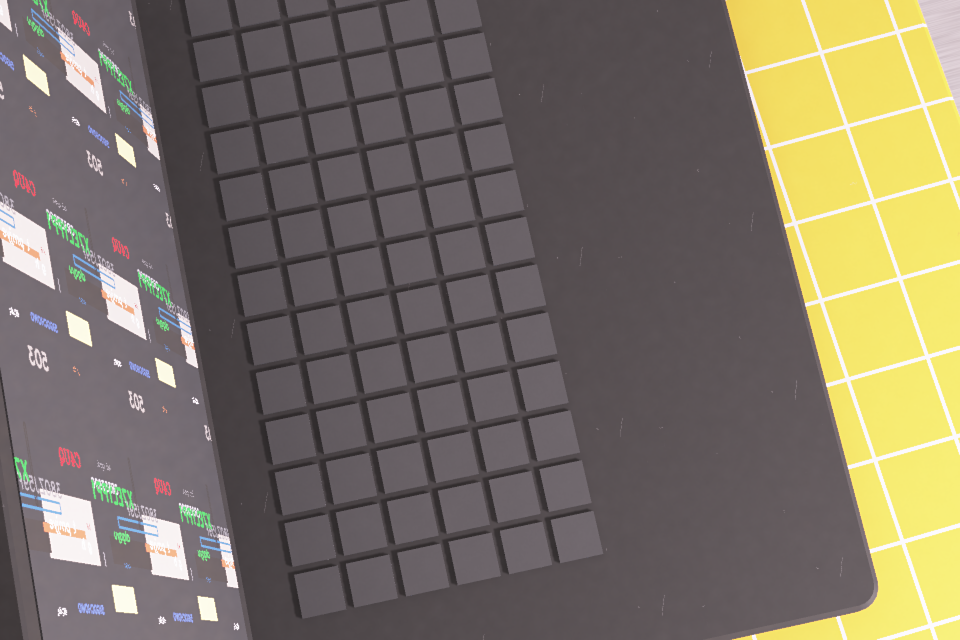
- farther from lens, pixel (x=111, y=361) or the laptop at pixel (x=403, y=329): The laptop at pixel (x=403, y=329).
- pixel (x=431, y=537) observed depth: 65.0 cm.
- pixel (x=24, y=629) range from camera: 43.9 cm.
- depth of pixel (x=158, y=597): 54.5 cm.
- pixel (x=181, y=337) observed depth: 64.2 cm.
